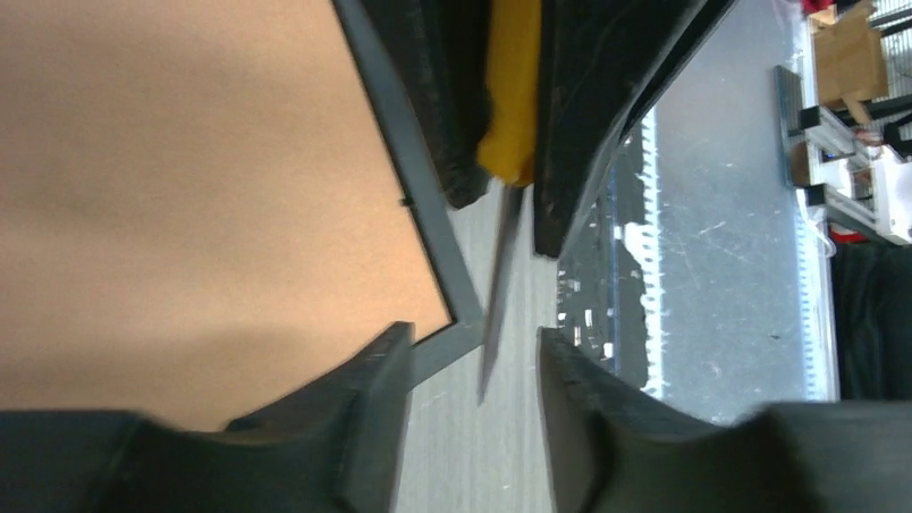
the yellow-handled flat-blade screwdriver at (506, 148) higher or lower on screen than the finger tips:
higher
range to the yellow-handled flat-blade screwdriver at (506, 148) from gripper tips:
0.07 meters
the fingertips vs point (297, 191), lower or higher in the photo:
lower
